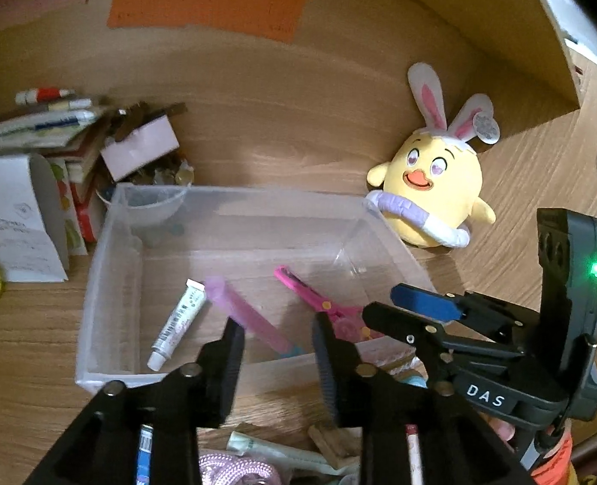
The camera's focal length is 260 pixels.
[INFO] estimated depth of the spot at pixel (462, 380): 3 inches
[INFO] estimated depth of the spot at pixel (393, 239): 10 inches
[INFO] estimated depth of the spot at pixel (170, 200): 8 inches
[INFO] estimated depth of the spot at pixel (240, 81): 10 inches
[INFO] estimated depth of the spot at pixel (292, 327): 9 inches
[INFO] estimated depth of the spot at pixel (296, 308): 10 inches
